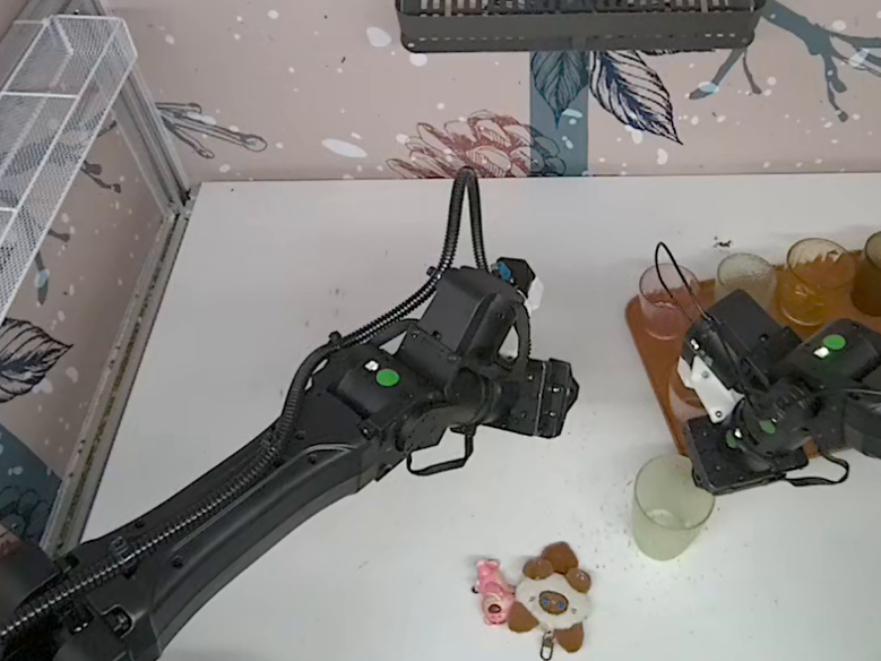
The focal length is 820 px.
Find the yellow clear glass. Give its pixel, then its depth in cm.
(811, 264), 105.9 cm
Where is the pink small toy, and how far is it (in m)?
(497, 597), 0.813 m
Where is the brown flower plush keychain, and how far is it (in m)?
(552, 599), 0.817 m
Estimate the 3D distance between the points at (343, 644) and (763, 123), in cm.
87.3
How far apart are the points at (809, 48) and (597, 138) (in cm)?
31.4
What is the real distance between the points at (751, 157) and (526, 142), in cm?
34.5
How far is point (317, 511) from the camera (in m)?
0.52
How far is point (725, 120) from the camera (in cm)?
119.9
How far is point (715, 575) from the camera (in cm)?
86.5
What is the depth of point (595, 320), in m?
1.06
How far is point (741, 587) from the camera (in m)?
0.86
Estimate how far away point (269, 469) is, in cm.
48.7
